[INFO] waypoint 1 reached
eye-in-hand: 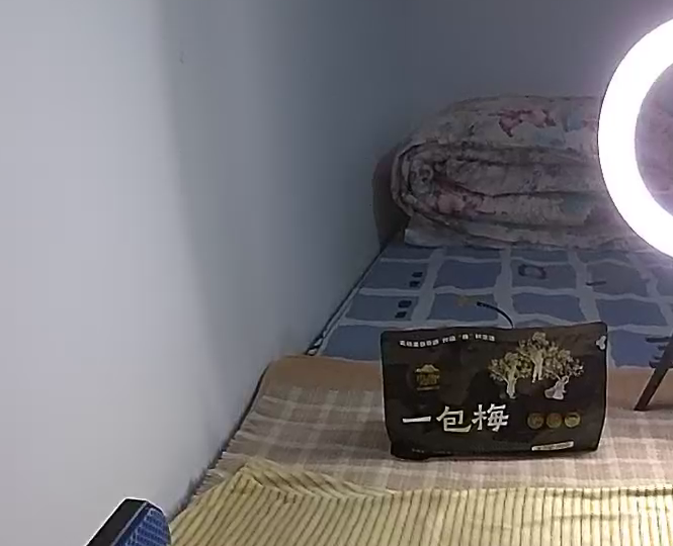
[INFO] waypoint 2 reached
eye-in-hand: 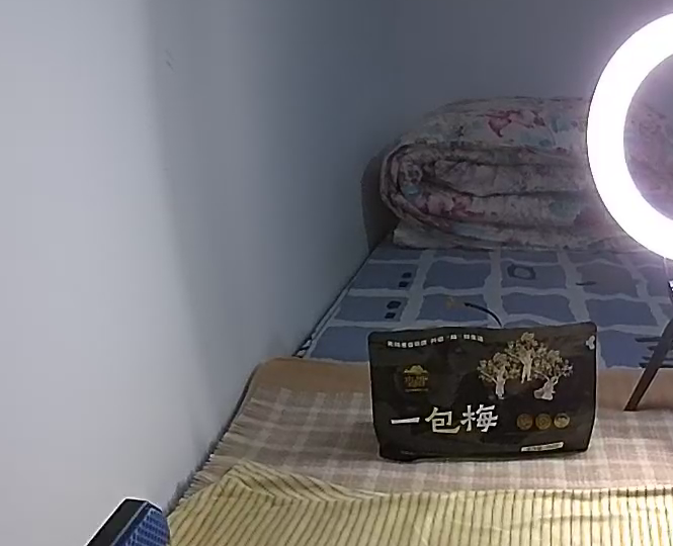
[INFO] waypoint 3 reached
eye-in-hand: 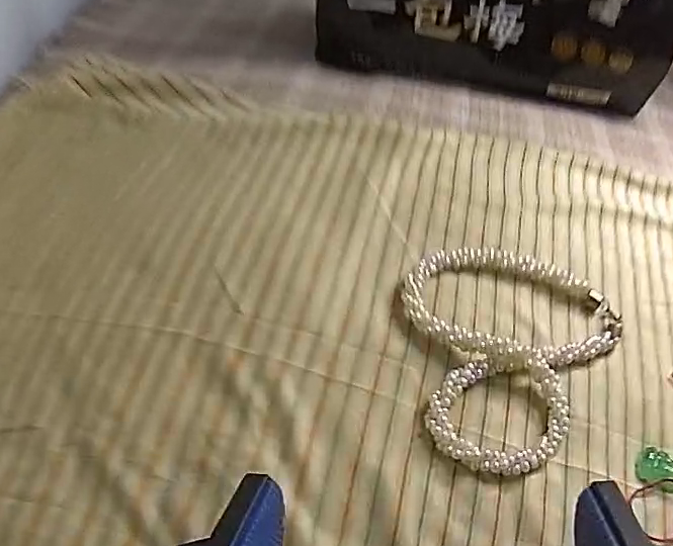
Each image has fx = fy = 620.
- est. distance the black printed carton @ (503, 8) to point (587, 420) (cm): 26
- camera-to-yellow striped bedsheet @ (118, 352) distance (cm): 24
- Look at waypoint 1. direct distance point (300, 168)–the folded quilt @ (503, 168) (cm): 57
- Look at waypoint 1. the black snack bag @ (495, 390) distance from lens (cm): 63
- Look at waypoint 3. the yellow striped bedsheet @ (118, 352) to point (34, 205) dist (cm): 10
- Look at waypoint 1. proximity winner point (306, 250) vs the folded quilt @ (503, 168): point (306, 250)
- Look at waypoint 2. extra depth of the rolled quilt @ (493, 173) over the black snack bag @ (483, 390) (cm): 72
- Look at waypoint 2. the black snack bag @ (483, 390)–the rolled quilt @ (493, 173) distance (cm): 82
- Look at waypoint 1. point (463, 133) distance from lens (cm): 135
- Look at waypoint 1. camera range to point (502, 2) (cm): 169
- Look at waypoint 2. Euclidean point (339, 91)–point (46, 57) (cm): 81
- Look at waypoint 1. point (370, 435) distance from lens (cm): 71
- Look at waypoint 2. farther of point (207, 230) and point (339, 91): point (339, 91)
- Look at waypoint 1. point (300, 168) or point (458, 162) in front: point (300, 168)
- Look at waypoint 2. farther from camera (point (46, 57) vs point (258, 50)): point (258, 50)
